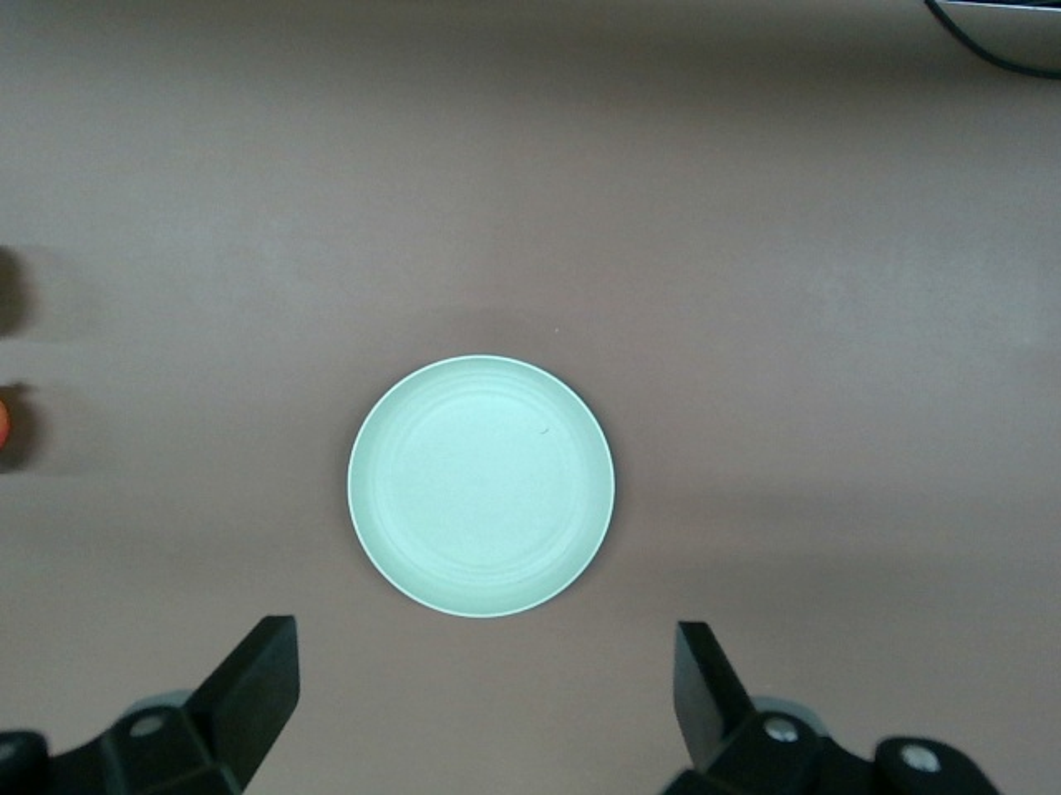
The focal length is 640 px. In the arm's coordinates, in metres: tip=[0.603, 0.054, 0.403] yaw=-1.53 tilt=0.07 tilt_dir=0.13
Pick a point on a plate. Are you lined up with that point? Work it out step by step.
Plate: pixel (481, 484)
Spot straight below the gripper: (520, 446)
Offset right in the picture ≈ -0.034 m
Offset up in the picture ≈ -0.033 m
Picture right, in the arm's axes = (cos(yaw), sin(yaw)) = (cos(-1.53), sin(-1.53)) = (0.041, -0.999)
Picture up, in the arm's axes = (-sin(yaw), cos(yaw)) = (0.999, 0.041)
Move = offset right × picture right + offset up × picture up = -0.034 × (0.041, -0.999) + (-0.033) × (0.999, 0.041) = (-0.034, 0.033) m
New position = tip + move = (0.603, 0.054) + (-0.034, 0.033) = (0.569, 0.087) m
Length of the move = √((-0.034)² + 0.033²) = 0.047 m
Lined up (within 0.02 m)? 0.047 ≥ 0.02, so no
